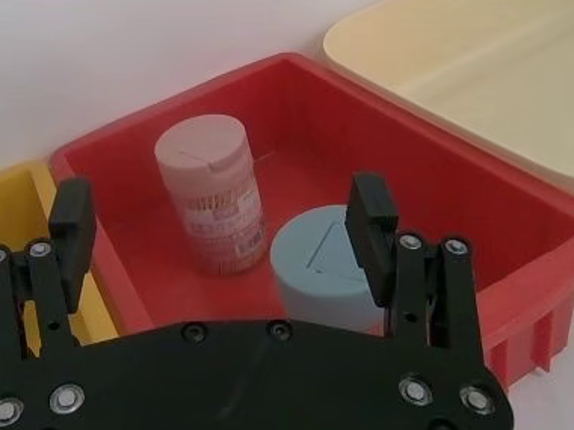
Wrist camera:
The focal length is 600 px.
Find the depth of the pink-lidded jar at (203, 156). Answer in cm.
31 cm

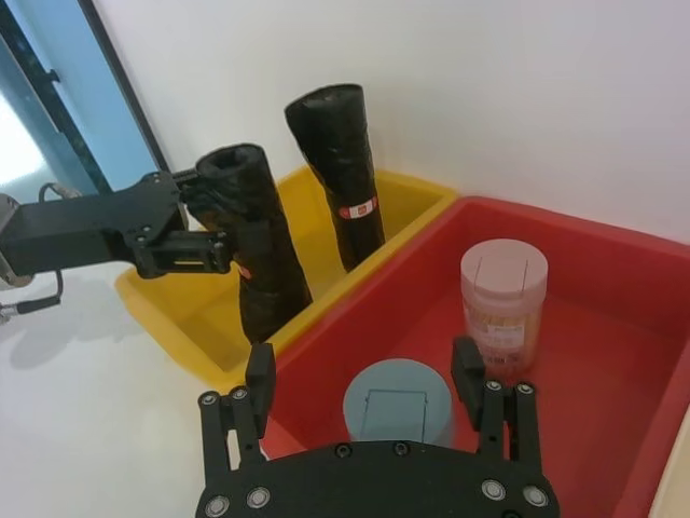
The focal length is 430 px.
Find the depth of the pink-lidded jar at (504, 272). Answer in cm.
24 cm

